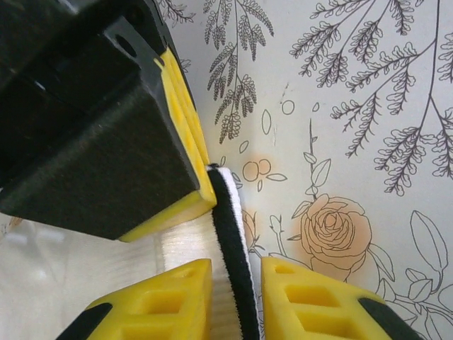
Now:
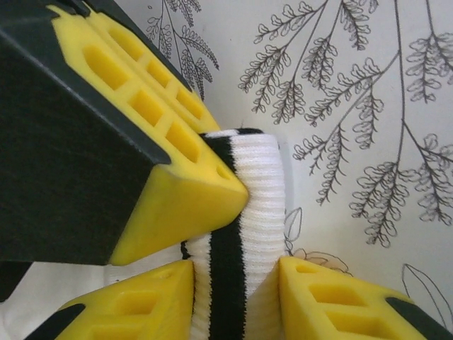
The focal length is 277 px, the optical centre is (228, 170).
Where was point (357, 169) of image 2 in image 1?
[385, 131]
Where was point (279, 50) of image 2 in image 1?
[332, 27]
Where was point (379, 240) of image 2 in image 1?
[395, 189]
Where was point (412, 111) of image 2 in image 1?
[438, 88]
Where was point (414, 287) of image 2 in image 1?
[419, 229]
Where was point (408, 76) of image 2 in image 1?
[439, 60]
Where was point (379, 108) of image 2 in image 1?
[411, 83]
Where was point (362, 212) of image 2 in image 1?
[384, 165]
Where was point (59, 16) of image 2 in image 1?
moved
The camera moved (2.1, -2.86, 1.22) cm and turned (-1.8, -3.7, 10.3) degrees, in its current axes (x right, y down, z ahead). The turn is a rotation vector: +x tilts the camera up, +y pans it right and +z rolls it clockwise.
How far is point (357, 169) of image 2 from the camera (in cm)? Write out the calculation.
Same point in image 1: (385, 131)
Lens distortion: small
Corrected for the turn = (385, 131) rotated by (1.8, 3.7, -10.3) degrees = (400, 90)
Parallax in y = 90 - 169 = -79 px
Pixels from centre = 90 - 170 = -80 px
Depth = (focal length × move down - pixels from centre × move ahead) / parallax = (277 × (-2.86) - (-80) × 1.22) / (-79) = (-792.22 - (-97.6)) / (-79) = -694.62 / (-79) = 8.8 cm
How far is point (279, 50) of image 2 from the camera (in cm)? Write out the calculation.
Same point in image 1: (332, 27)
Lens distortion: small
Corrected for the turn = (332, 27) rotated by (1.8, 3.7, -10.3) degrees = (325, -7)
Parallax in y = -7 - 50 = -57 px
Pixels from centre = -7 - 170 = -177 px
Depth = (focal length × move down - pixels from centre × move ahead) / parallax = (277 × (-2.86) - (-177) × 1.22) / (-57) = (-792.22 - (-215.94)) / (-57) = -576.28 / (-57) = 10.1 cm
